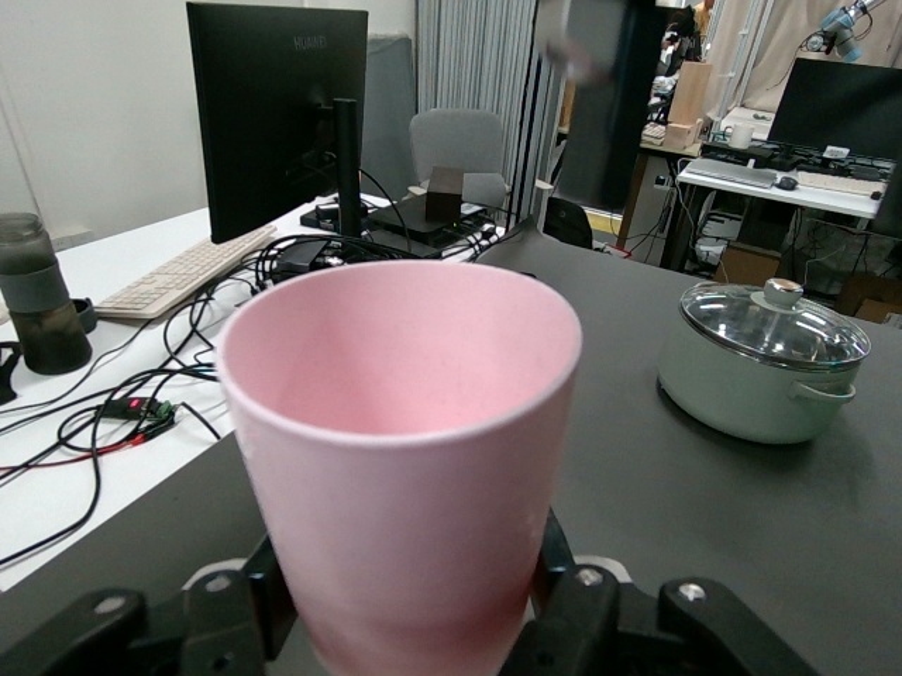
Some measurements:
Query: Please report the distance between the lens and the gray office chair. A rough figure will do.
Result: 222cm
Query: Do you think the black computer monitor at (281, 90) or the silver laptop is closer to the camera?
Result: the black computer monitor
